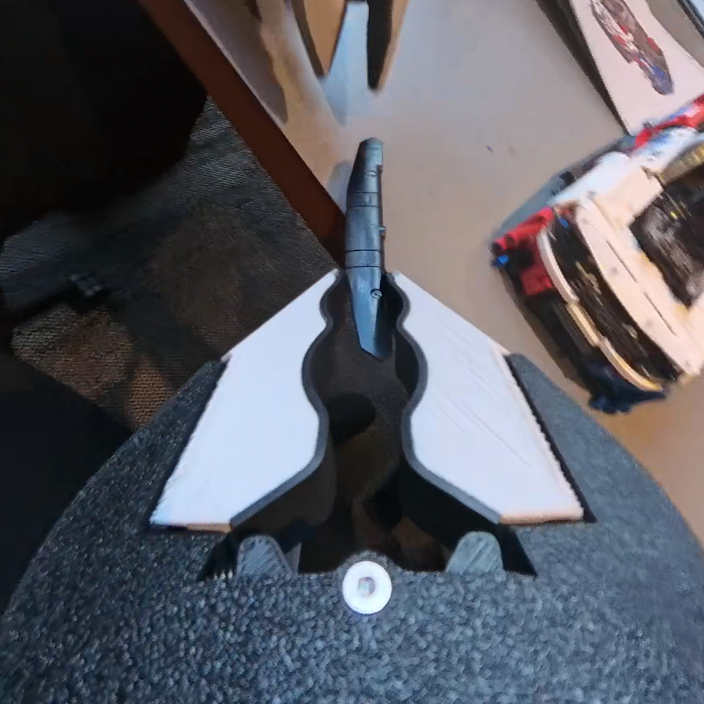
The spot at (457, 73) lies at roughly 25.8 centimetres from the camera.
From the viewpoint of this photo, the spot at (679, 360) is 20.0 centimetres away.
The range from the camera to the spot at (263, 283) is 89.7 centimetres.
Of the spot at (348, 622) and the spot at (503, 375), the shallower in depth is the spot at (348, 622).
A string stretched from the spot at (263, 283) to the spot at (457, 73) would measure 69.0 centimetres.
